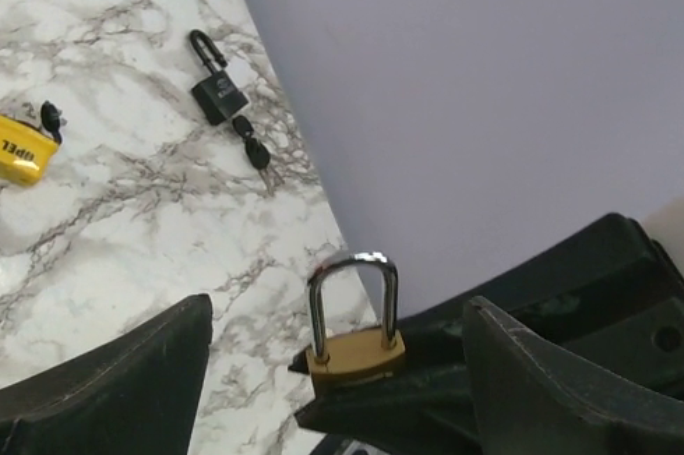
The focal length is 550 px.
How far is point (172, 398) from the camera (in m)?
0.12
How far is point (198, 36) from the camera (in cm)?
62.5
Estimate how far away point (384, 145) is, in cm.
75.0
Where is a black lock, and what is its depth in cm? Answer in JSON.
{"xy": [219, 99], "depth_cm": 59.7}
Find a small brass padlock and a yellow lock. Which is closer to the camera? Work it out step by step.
Small brass padlock: at (369, 355), depth ~ 16.9 cm
Yellow lock: at (14, 150), depth ~ 39.5 cm
Depths: 16.9 < 39.5
Answer: small brass padlock
